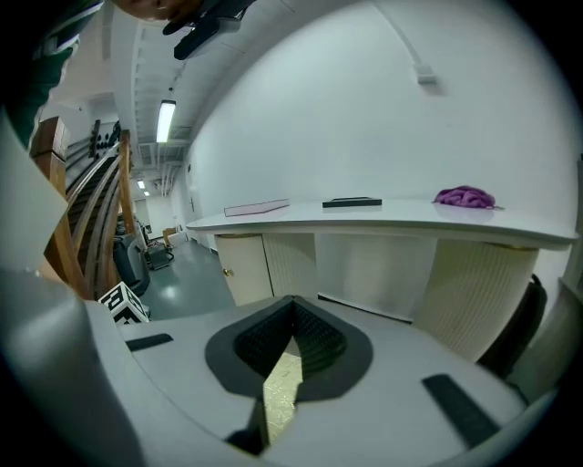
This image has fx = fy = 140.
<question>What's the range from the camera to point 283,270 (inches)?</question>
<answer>About 15.9 in</answer>
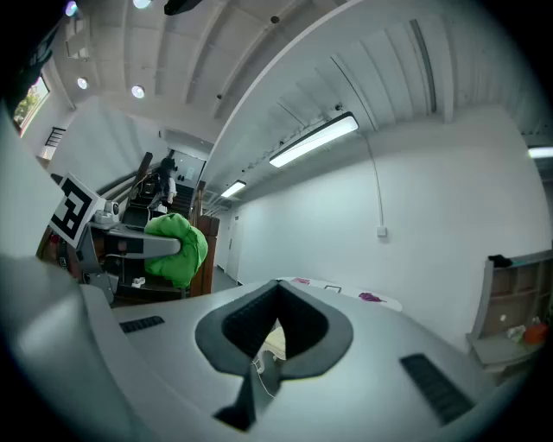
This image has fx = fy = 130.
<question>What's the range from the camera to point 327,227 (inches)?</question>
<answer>About 58.2 in</answer>
